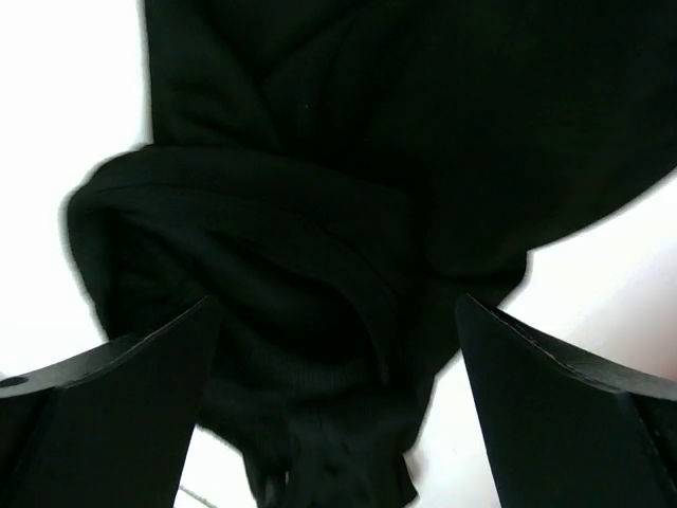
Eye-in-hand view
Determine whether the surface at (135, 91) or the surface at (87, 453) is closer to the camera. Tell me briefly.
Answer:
Looks like the surface at (87, 453).
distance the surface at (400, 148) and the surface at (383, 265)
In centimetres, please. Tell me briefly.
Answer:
roughly 4.4 centimetres
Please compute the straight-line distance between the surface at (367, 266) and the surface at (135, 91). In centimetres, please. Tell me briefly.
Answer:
Best guess: 12.8 centimetres.
